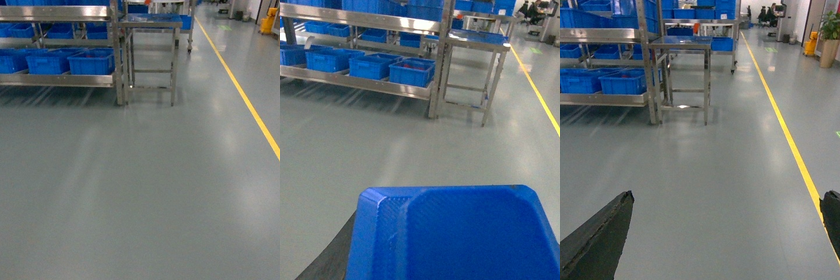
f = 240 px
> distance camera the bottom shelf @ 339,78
~7.2 feet
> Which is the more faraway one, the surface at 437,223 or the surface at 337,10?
The surface at 337,10
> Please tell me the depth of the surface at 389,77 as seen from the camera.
~7.6 feet
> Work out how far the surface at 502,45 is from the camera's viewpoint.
~6.4 feet
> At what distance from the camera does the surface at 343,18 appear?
~6.3 feet
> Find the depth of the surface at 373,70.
~7.2 feet
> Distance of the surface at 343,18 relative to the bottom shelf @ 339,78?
~1.7 feet
